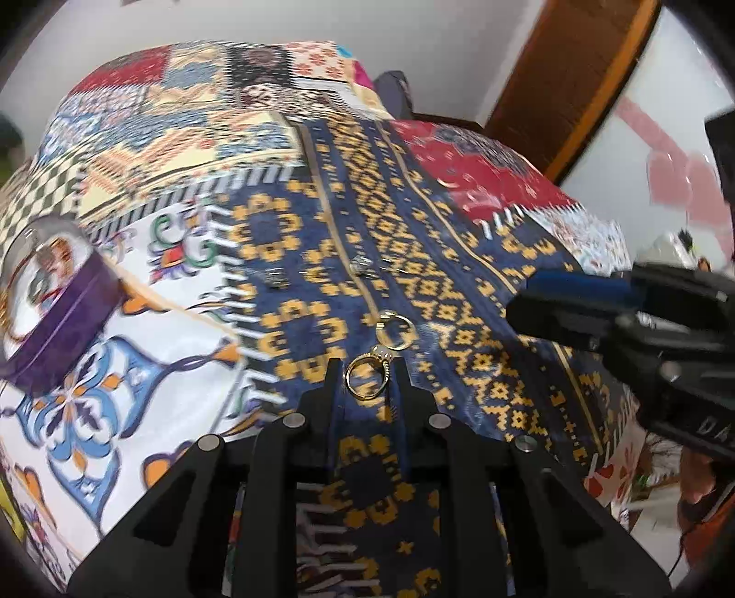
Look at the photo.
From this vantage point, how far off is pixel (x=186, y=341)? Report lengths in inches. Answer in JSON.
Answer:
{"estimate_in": 4.1}
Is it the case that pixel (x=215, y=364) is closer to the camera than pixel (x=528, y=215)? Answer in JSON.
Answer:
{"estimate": true}
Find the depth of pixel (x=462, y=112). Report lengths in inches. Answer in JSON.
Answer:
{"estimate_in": 65.8}
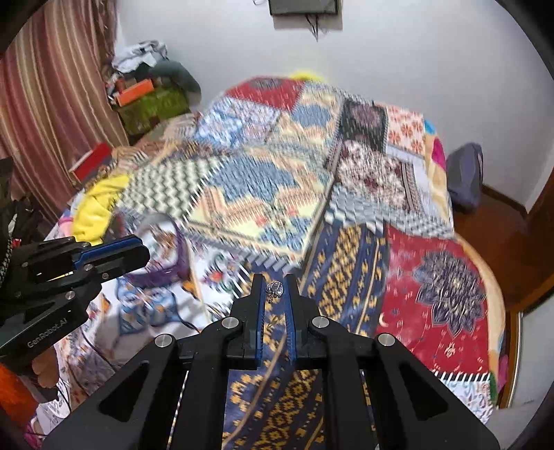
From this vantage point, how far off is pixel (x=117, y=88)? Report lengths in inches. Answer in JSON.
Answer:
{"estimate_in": 42.8}
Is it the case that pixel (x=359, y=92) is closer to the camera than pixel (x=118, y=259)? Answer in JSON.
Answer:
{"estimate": false}
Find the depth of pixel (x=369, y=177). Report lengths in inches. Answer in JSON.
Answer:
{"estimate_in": 17.5}
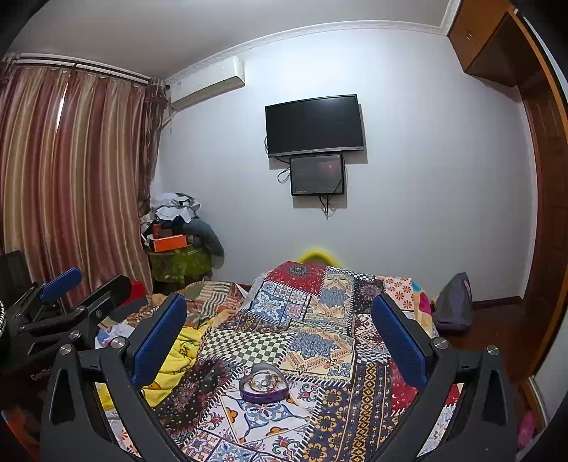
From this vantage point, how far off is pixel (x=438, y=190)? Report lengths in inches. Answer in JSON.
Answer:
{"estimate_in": 49.7}
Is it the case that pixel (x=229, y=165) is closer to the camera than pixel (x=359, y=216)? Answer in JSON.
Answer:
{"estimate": false}
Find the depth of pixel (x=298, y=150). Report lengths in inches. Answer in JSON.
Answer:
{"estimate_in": 60.5}
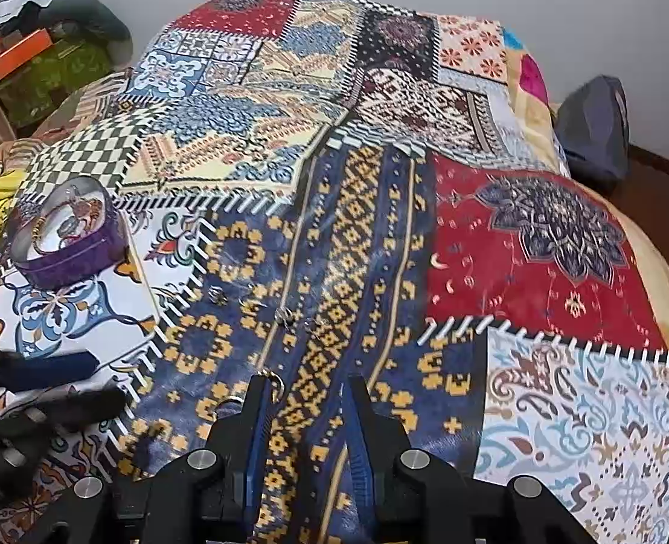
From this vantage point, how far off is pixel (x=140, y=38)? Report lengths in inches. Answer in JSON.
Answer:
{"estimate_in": 52.3}
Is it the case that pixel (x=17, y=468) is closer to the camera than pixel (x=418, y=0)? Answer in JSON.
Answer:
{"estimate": true}
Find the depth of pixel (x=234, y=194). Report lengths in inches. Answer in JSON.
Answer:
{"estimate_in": 10.0}
